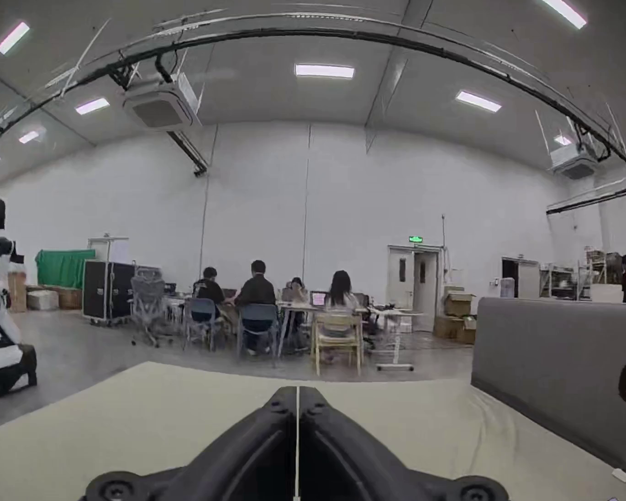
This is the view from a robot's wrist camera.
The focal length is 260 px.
1. Tell me how far into the scene the spot at 428,399 sits, measured from the camera.
[A] 1.06m
[B] 0.55m
A
2. Compute the norm of the vector from the spot at 303,231 to the spot at 428,399.
[A] 13.42m
[B] 5.39m
[C] 21.19m
[D] 8.50m
B
3. Give me the depth of the spot at 113,198.
[A] 3.64m
[B] 2.14m
[C] 6.17m
[D] 10.48m
C
4. Which is closer: the spot at 355,299, the spot at 355,407?
[A] the spot at 355,407
[B] the spot at 355,299
A
5. Any idea how far the spot at 311,218 is from the spot at 355,299?
[A] 0.88m
[B] 3.65m
[C] 1.79m
B
